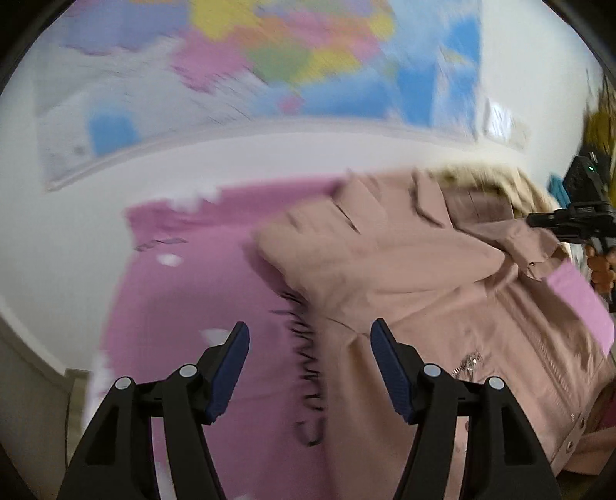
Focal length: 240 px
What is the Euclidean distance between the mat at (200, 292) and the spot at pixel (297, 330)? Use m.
roughly 0.124 m
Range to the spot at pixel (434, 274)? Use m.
0.229 m from the camera.
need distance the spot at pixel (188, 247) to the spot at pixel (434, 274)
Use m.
About 0.329 m, straight-line.
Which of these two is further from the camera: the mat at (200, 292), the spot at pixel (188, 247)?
It would be the spot at pixel (188, 247).
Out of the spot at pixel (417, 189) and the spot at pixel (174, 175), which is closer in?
The spot at pixel (174, 175) is nearer the lens.
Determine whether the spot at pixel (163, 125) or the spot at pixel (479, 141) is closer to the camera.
That would be the spot at pixel (163, 125).
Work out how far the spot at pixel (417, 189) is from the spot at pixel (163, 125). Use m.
Around 0.433 m, point to point.
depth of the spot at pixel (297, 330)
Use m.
Roughly 0.223 m from the viewpoint.
